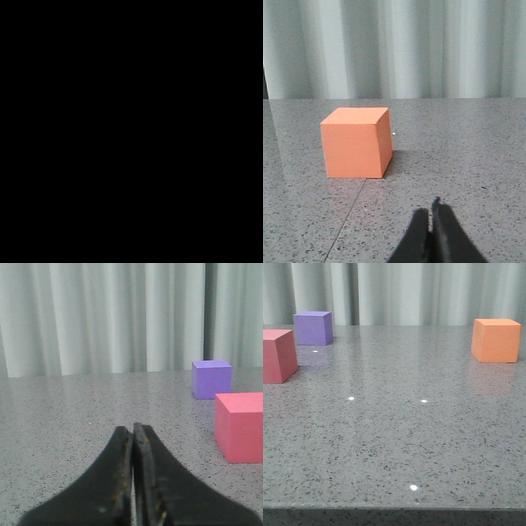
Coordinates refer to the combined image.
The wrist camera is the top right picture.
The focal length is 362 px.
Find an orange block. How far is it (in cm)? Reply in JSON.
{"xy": [356, 142], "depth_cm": 37.6}
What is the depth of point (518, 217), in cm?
31.0
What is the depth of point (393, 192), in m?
0.357
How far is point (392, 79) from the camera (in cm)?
72.1
